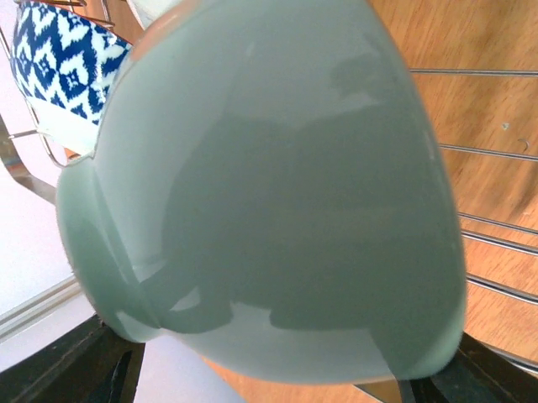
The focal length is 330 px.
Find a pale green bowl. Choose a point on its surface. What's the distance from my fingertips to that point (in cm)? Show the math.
Where the fingertips would meet: at (268, 315), depth ≈ 9.5 cm
Pale green bowl: at (269, 193), depth ≈ 5.8 cm
Forward = object depth - fingertip depth = 5.8 - 9.5 = -3.7 cm
Right of the fingertips ≈ 0.0 cm
Down from the fingertips ≈ -3.5 cm
Straight-line distance = sqrt(forward^2 + right^2 + down^2) = sqrt((-3.7)^2 + 0.0^2 + (-3.5)^2) = 5.1 cm
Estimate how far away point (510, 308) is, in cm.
17.9
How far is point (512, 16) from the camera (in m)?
0.13
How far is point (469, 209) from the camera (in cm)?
17.0
